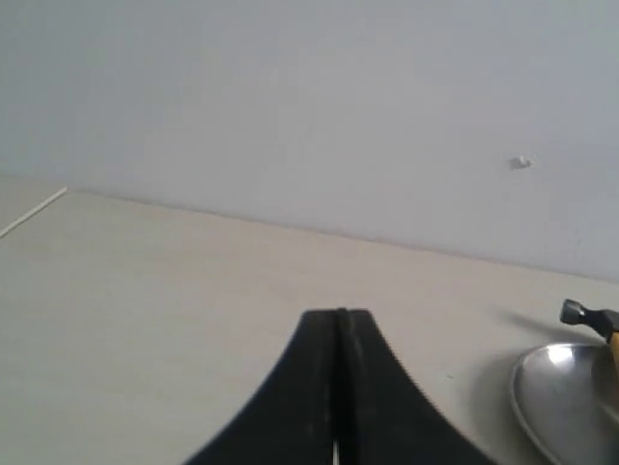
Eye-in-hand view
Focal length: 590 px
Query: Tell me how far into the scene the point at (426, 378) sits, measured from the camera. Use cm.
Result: 48.2 centimetres
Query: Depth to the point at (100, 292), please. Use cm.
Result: 53.9 centimetres
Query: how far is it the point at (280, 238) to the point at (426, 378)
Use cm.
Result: 25.7 centimetres
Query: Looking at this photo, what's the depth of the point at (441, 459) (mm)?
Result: 69 millimetres
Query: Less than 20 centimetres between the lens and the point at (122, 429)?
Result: no
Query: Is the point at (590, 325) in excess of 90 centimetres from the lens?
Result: no
